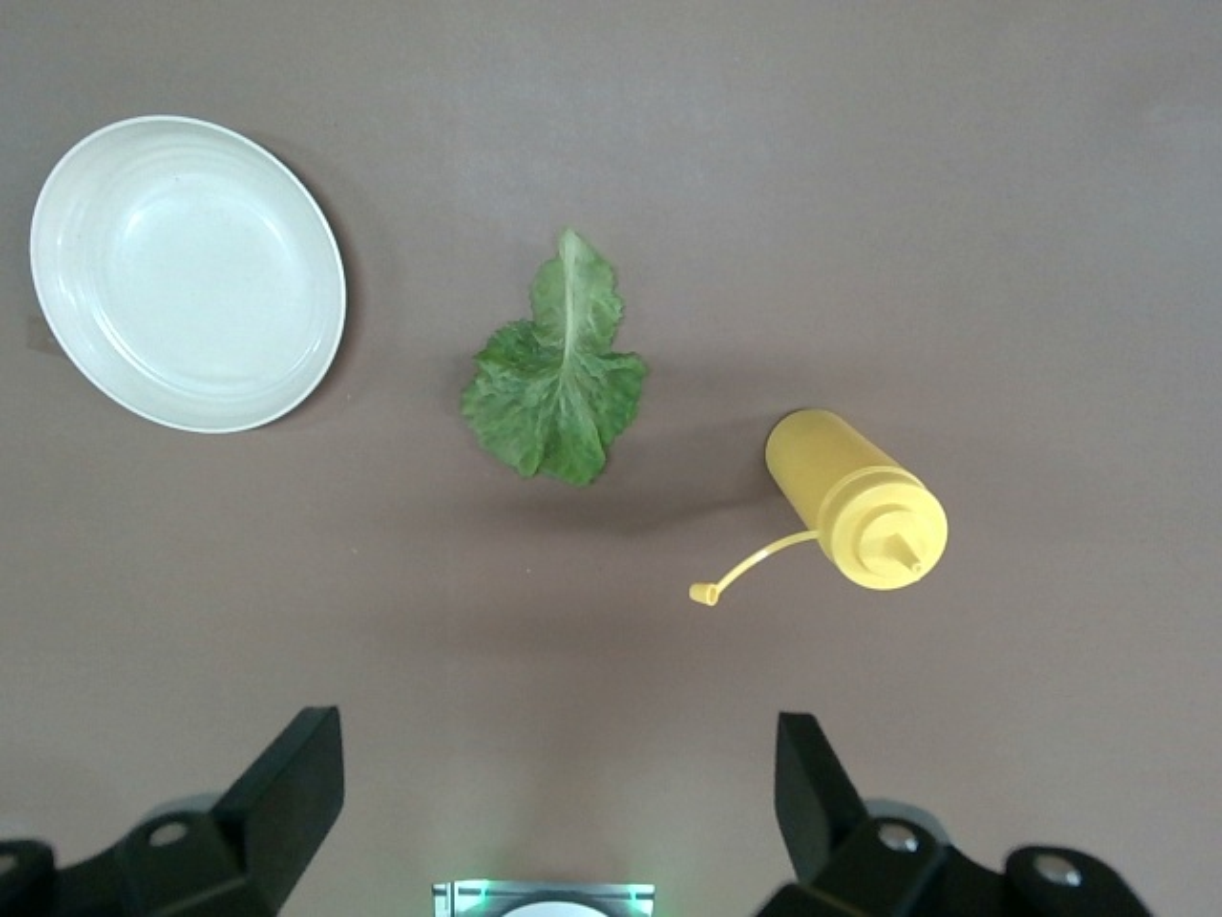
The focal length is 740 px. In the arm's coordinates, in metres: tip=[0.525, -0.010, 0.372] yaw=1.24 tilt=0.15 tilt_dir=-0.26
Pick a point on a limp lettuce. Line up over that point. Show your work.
Limp lettuce: pixel (556, 373)
Where the gripper would land: (588, 409)
Error right in the picture ≈ -0.022 m
Error up in the picture ≈ 0.026 m
Picture right, in the arm's axes = (cos(yaw), sin(yaw)) = (cos(1.24), sin(1.24)) = (0.325, 0.946)
Picture up, in the arm's axes = (-sin(yaw), cos(yaw)) = (-0.946, 0.325)
Move = error right × picture right + error up × picture up = -0.022 × (0.325, 0.946) + 0.026 × (-0.946, 0.325) = (-0.032, -0.012) m
Goal = tip + move = (0.525, -0.010) + (-0.032, -0.012) = (0.493, -0.022) m
Distance to move = √((-0.032)² + (-0.012)²) = 0.034 m
Lined up before moving (within 0.02 m)? 0.034 ≥ 0.02, so no
